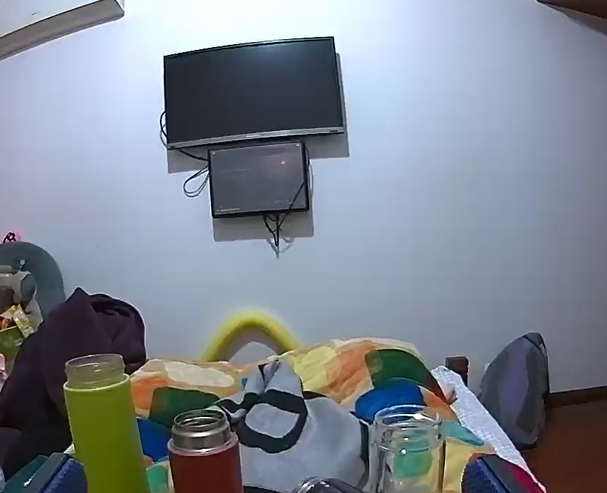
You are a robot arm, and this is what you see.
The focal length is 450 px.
the point at (524, 139) depth from viewpoint: 1.86 meters
the point at (88, 216) depth: 1.89 meters
depth reading for the point at (391, 119): 1.86 meters
